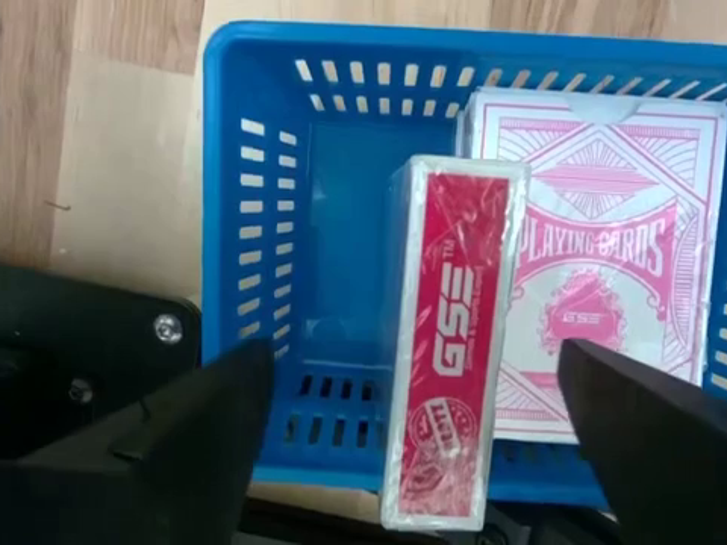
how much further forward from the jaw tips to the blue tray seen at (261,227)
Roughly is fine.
0.04 m from the fingertips.

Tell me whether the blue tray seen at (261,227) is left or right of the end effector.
Going by the photo, left.

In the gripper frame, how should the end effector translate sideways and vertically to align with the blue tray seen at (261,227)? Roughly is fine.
Shift 0.04 m left and 0.02 m up.

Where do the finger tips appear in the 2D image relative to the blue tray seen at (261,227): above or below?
The finger tips appear below the blue tray seen at (261,227) in the 2D image.

